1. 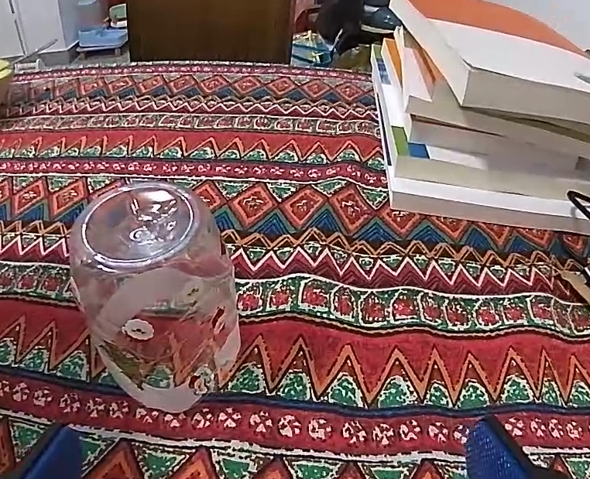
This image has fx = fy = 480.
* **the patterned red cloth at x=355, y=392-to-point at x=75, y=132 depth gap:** 7.2 inches
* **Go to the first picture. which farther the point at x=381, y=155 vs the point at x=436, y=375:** the point at x=381, y=155
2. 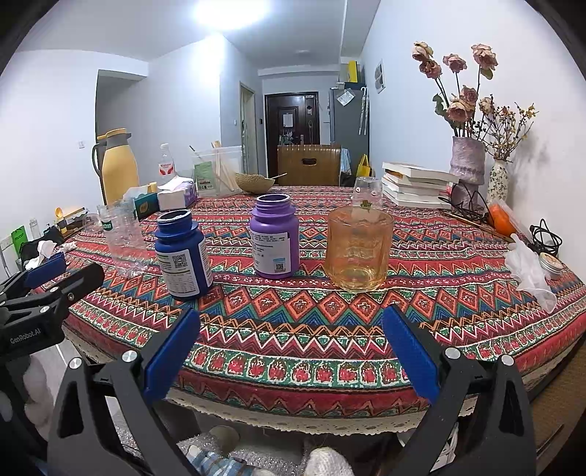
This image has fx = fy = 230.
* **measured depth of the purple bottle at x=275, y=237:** 10.3 inches
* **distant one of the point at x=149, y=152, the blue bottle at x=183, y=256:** the point at x=149, y=152
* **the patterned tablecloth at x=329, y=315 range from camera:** 8.7 inches
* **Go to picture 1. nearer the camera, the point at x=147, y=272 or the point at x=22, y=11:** the point at x=147, y=272
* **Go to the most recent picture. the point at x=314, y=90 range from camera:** 159.9 inches
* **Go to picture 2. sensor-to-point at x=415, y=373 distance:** 2.7 inches
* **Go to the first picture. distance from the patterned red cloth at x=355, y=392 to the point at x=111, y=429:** 4.8 inches
